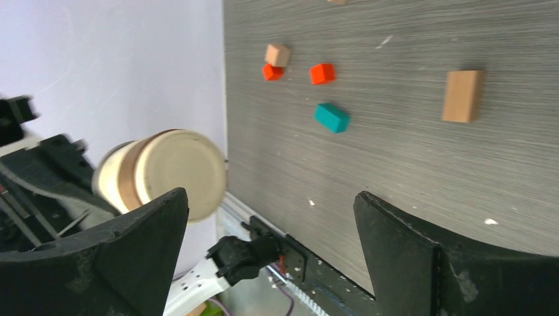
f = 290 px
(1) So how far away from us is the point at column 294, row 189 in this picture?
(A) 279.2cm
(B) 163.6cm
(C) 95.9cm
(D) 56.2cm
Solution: D
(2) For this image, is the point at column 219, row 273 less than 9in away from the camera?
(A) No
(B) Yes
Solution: A
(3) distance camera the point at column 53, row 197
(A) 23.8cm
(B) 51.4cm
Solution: A
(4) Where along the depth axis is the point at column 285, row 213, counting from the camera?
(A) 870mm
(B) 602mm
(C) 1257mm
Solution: B
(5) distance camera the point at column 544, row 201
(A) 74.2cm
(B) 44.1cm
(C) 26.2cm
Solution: C
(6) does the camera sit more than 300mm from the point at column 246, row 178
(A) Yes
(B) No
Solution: A
